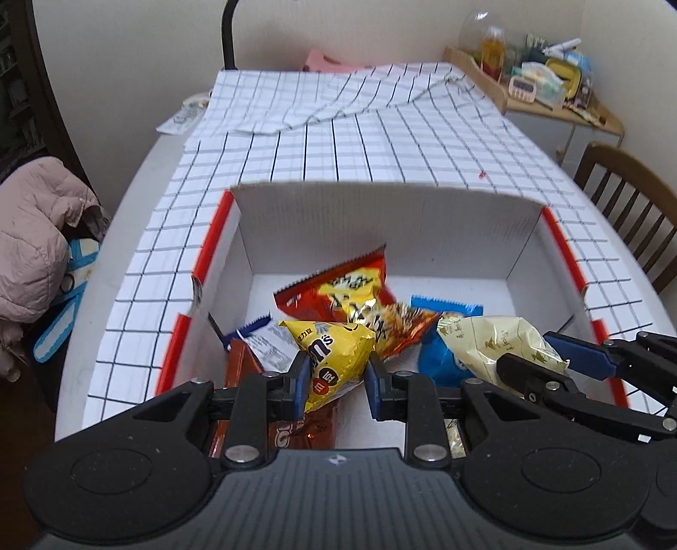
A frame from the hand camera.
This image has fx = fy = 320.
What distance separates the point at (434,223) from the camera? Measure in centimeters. 27.0 centimeters.
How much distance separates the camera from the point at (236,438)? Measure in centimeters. 6.5 centimeters.
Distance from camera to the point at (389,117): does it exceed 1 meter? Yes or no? No.
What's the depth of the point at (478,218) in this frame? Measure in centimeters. 26.2 centimeters.
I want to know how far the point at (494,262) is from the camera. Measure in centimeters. 30.1 centimeters.
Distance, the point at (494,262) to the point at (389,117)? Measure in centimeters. 41.4 centimeters.
